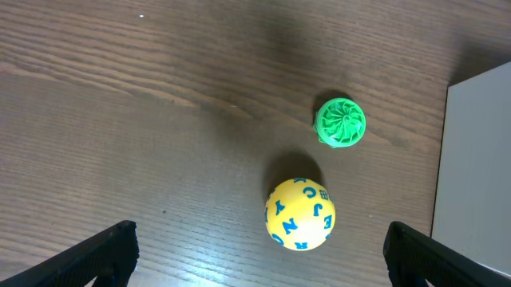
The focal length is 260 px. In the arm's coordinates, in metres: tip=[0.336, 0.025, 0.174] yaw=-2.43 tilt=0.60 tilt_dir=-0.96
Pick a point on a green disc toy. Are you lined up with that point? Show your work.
Green disc toy: pixel (339, 123)
Where the gripper would land if lowered straight down: (243, 200)
Gap right in the picture ≈ 0.096 m
Gap up in the picture ≈ 0.079 m
Picture right, in the arm's axes = (cos(yaw), sin(yaw)) = (cos(-2.43), sin(-2.43)) = (-0.757, -0.653)
Picture up, in the arm's axes = (-sin(yaw), cos(yaw)) = (0.653, -0.757)
Move = gap right × picture right + gap up × picture up = 0.096 × (-0.757, -0.653) + 0.079 × (0.653, -0.757) = (-0.021, -0.122) m
Goal = tip + move = (0.336, 0.025) + (-0.021, -0.122) = (0.315, -0.097) m
Distance to move = √((-0.021)² + (-0.122)²) = 0.124 m
Lined up (within 0.02 m)? 0.124 ≥ 0.02, so no
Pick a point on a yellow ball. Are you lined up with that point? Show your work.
Yellow ball: pixel (300, 210)
Where the gripper would land if lowered straight down: (243, 200)
Gap right in the picture ≈ 0.046 m
Gap up in the picture ≈ -0.003 m
Picture right, in the arm's axes = (cos(yaw), sin(yaw)) = (cos(-2.43), sin(-2.43)) = (-0.757, -0.653)
Picture up, in the arm's axes = (-sin(yaw), cos(yaw)) = (0.653, -0.757)
Move = gap right × picture right + gap up × picture up = 0.046 × (-0.757, -0.653) + (-0.003) × (0.653, -0.757) = (-0.037, -0.028) m
Goal = tip + move = (0.336, 0.025) + (-0.037, -0.028) = (0.299, -0.003) m
Distance to move = √((-0.037)² + (-0.028)²) = 0.046 m
Lined up (within 0.02 m)? 0.046 ≥ 0.02, so no
